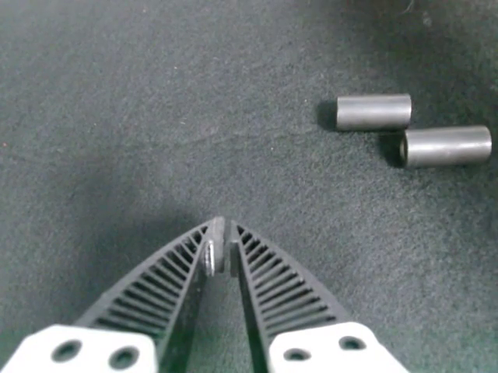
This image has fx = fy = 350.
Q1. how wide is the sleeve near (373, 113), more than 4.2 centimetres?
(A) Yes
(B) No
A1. (B) No

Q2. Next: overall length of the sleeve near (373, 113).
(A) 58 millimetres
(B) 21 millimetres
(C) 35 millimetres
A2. (C) 35 millimetres

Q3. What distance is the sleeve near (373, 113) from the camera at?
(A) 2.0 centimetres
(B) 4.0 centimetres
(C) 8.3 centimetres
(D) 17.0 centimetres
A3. (D) 17.0 centimetres

